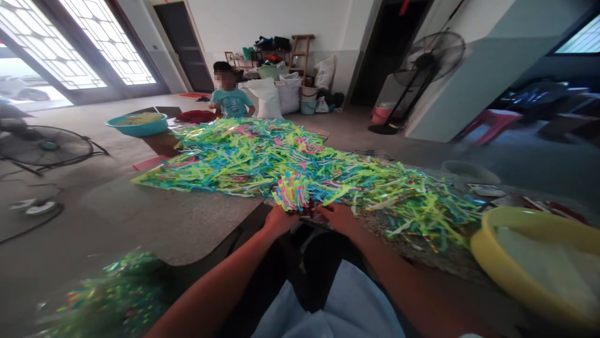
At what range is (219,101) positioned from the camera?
1475 mm

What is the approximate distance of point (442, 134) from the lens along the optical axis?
1.888 meters

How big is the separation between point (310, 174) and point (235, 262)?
46.1 cm

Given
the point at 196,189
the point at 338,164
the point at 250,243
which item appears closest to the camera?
the point at 250,243

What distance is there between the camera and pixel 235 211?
524 millimetres

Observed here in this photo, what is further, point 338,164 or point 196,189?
point 338,164

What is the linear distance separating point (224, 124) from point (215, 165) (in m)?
0.412

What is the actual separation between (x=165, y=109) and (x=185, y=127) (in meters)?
0.700

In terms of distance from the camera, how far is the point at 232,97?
1.515 metres

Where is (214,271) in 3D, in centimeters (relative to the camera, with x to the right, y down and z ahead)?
(-16.1, 27.0, 30.3)

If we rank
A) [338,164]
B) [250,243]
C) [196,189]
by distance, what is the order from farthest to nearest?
[338,164] → [196,189] → [250,243]

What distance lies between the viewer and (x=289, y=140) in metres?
0.816

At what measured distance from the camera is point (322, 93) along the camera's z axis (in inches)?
117.70

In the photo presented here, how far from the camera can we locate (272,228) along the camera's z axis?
0.411 meters

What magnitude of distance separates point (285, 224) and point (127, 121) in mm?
1354

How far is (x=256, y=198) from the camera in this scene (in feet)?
1.894

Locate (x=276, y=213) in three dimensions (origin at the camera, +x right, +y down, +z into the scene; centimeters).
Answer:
(-5.0, 17.0, 45.5)

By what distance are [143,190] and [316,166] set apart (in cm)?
74.3

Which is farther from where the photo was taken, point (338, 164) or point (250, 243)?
point (338, 164)

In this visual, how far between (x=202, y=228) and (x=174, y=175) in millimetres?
346

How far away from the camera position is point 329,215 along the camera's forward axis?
420 millimetres

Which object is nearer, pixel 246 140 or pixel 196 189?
pixel 196 189

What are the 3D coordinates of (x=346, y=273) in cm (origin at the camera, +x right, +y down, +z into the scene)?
(13.2, 33.8, 36.9)
